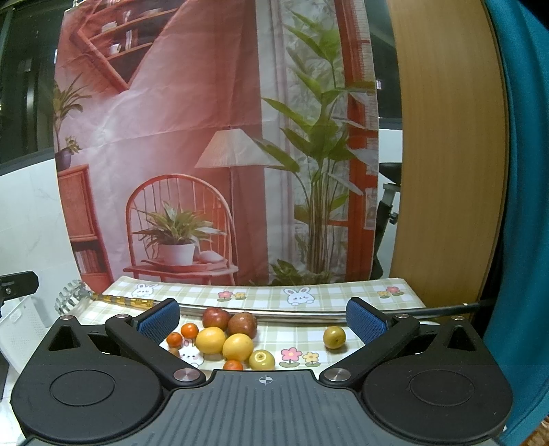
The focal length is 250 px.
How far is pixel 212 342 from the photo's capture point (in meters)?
0.462

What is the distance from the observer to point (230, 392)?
0.052 meters

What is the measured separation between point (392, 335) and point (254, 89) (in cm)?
81.1

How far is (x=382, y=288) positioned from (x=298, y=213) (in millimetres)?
365

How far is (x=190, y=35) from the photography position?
2.055ft

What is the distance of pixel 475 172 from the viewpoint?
1.447 ft

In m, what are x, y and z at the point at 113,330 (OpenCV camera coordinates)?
(-0.051, 0.031, 0.074)

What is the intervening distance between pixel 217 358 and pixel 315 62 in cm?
86.8

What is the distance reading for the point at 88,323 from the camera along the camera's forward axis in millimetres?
546

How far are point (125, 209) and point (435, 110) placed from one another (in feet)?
3.395

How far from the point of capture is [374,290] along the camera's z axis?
65.9 cm

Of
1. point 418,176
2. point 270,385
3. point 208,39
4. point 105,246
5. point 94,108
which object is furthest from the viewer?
point 105,246

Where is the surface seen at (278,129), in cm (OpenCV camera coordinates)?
(4.8, -34.7, 75.2)

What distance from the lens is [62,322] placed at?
7.1 centimetres

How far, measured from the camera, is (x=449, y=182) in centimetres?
50.9

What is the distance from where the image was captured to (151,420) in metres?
0.040

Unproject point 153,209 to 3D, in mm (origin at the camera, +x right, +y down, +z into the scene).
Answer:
(-385, -109, 846)

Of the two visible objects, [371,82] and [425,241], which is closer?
[425,241]

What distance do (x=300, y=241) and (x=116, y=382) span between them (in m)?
0.851

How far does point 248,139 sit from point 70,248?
1.199 meters

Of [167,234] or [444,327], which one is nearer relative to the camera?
[444,327]

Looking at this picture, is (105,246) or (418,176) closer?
(418,176)

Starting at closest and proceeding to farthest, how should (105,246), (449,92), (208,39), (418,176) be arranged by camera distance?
1. (449,92)
2. (418,176)
3. (208,39)
4. (105,246)
